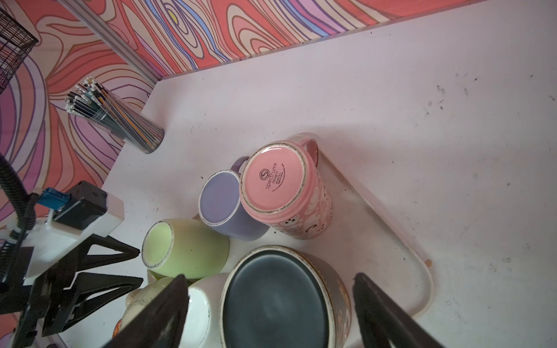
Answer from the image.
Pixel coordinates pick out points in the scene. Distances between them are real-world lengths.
(1) how far the spot at pixel (369, 190) from the spot at pixel (406, 134)
Solution: about 0.092 metres
(2) Pick the nearer of the spot at pixel (175, 116) and the spot at pixel (415, 138).
Solution: the spot at pixel (415, 138)
(3) quick check: the spot at pixel (430, 29) or the spot at pixel (406, 134) closer to cam?
Solution: the spot at pixel (406, 134)
(4) Does the spot at pixel (369, 190) or the spot at pixel (170, 302) sit farther from the camera?
Solution: the spot at pixel (369, 190)
(5) How far away from the viewer does the spot at pixel (396, 203) sit?
Solution: about 0.246 metres
